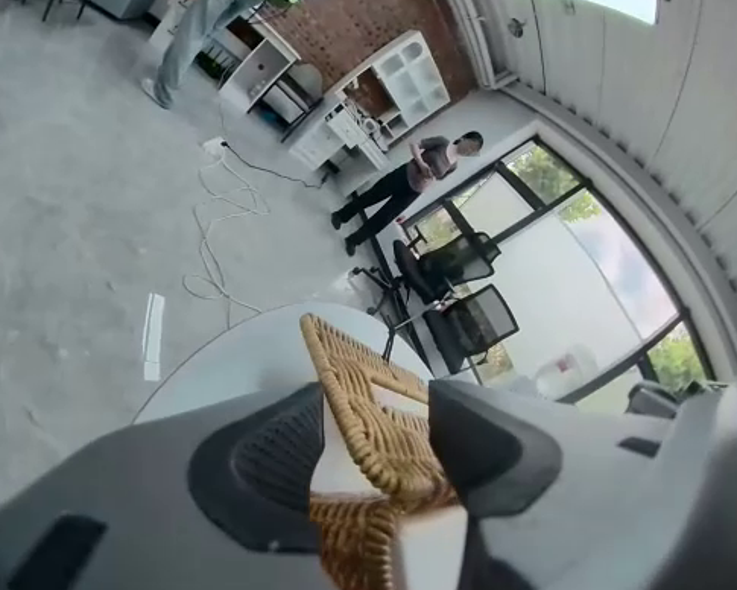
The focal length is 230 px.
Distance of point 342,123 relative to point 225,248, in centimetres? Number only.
171.6
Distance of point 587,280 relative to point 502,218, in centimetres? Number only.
114.1
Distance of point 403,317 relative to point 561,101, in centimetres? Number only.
309.0
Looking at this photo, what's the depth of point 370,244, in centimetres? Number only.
273.7
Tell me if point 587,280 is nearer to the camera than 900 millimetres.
No
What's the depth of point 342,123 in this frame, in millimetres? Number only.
1827
